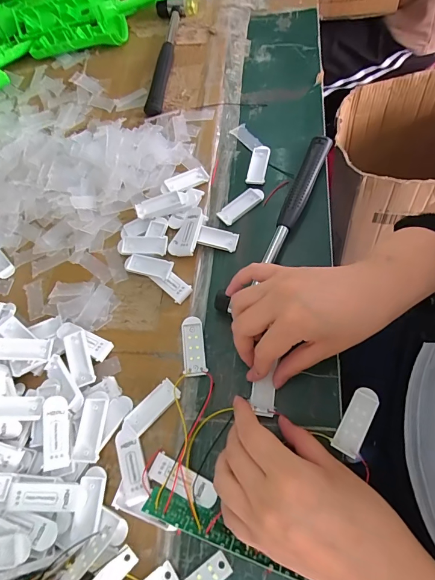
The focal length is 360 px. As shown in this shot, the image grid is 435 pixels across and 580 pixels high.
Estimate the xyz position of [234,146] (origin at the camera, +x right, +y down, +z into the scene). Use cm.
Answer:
(2.1, -18.0, 44.8)

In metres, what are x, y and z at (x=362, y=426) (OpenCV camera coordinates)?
(0.116, 0.110, 0.285)

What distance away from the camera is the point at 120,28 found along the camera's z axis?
565mm

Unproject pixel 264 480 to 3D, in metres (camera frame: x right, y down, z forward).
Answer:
(0.030, 0.121, 0.226)

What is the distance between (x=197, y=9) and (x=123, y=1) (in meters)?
0.117

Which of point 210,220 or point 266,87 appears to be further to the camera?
point 266,87

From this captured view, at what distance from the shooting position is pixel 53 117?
535 mm

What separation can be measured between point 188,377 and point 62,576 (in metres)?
0.165

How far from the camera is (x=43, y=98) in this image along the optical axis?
559mm

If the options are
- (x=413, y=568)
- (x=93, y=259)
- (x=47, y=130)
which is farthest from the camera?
(x=47, y=130)

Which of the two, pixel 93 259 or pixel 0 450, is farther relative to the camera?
pixel 93 259

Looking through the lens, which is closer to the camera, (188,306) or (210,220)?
(188,306)

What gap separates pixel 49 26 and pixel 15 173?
306 millimetres

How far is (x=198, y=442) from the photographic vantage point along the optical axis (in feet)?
0.995

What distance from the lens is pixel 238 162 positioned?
440mm

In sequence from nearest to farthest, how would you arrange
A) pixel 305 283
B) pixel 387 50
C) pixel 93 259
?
pixel 305 283 < pixel 93 259 < pixel 387 50

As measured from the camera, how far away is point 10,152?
0.475 metres

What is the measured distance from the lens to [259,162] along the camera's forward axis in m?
0.423

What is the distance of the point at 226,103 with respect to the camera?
482 mm

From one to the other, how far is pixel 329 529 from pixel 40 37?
0.760m

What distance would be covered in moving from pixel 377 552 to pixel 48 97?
673 mm

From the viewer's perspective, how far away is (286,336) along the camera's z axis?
10.38 inches

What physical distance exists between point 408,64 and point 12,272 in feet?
2.843
